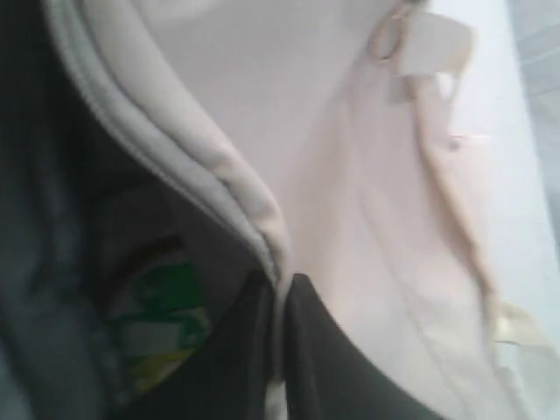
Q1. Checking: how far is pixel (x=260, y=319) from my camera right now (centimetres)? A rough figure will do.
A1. 9 cm

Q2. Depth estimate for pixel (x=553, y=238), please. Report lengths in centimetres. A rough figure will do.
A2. 53 cm

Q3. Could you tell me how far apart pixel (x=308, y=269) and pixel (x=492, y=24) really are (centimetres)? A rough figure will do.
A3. 44 cm

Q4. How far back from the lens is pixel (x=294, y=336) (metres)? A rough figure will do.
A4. 0.09 m

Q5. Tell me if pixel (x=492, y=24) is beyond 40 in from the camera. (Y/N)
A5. N

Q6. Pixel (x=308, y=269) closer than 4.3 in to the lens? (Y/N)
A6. N

